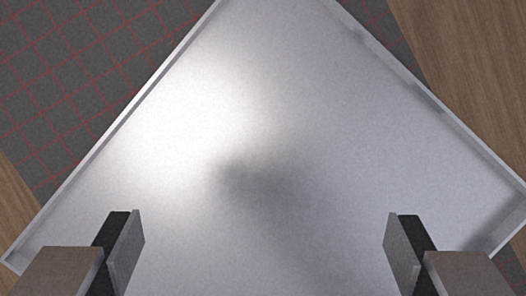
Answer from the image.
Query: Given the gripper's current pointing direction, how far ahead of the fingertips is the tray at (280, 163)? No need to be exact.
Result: 11 cm.
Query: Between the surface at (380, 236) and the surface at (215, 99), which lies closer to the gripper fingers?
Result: The surface at (215, 99).
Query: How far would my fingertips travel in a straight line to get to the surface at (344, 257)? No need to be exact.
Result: 15 cm.
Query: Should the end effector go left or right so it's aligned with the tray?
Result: Right.
